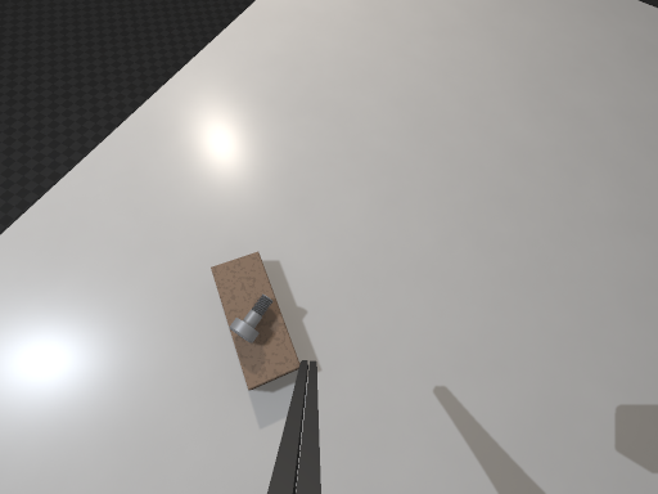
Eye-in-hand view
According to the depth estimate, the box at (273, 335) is 23.1 centimetres from the camera.
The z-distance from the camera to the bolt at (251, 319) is 22.0 centimetres.
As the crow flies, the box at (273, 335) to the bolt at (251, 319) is 2.2 centimetres.
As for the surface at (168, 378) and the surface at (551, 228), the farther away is the surface at (551, 228).
